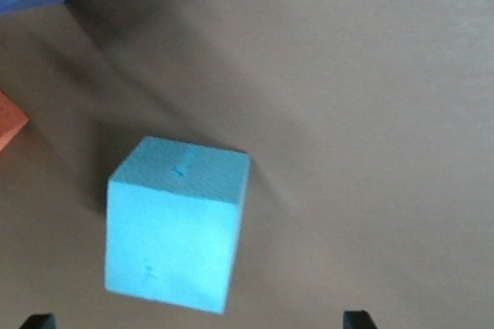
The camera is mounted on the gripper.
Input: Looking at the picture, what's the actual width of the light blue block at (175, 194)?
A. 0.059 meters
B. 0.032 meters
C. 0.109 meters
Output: A.
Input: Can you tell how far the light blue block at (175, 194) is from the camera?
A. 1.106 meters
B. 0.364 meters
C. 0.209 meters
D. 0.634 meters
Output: C.
